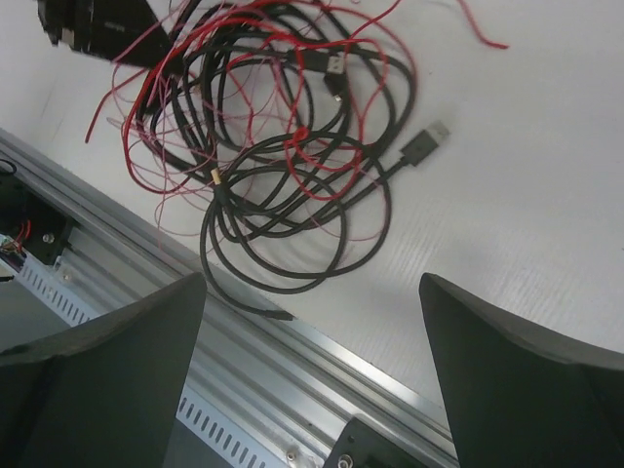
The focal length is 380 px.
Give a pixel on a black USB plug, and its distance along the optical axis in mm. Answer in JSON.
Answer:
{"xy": [426, 144], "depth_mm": 324}

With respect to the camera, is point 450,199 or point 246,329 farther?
point 246,329

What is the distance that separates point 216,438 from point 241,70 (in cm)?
39.0

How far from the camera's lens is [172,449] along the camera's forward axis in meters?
0.41

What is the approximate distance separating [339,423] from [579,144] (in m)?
0.31

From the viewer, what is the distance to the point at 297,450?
14.13 inches

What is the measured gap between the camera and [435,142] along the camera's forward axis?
32.7 cm

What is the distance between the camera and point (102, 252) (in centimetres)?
46.4

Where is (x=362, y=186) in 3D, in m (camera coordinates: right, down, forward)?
(0.046, -0.049, 0.356)

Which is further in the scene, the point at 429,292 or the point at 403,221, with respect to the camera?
the point at 403,221

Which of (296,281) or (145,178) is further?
(145,178)

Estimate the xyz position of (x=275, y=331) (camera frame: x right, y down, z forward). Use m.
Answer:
(-0.038, 0.092, 0.383)

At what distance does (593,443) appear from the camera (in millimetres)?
60

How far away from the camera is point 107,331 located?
0.280 feet

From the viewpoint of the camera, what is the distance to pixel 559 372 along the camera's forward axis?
2.54 inches

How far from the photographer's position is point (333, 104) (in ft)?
1.22

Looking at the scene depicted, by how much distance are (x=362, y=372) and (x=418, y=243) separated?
0.13m
